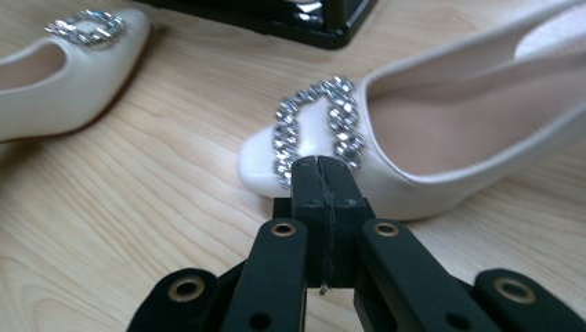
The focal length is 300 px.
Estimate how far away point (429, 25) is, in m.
0.212
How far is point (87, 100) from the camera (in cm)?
21.1
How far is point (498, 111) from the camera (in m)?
0.169
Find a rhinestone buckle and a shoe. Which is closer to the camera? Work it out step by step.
Rhinestone buckle: pixel (100, 38), depth ≈ 20.9 cm
Shoe: pixel (455, 115), depth ≈ 17.3 cm
Depths: 17.3 < 20.9
Closer: shoe
